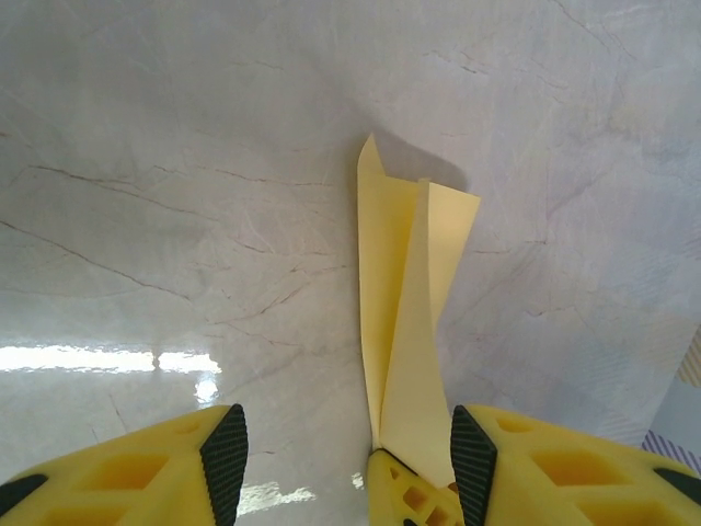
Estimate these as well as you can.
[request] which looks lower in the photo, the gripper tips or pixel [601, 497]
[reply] Pixel [601, 497]
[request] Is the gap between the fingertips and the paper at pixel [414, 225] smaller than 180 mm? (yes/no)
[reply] Yes
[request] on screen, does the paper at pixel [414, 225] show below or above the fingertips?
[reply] Above
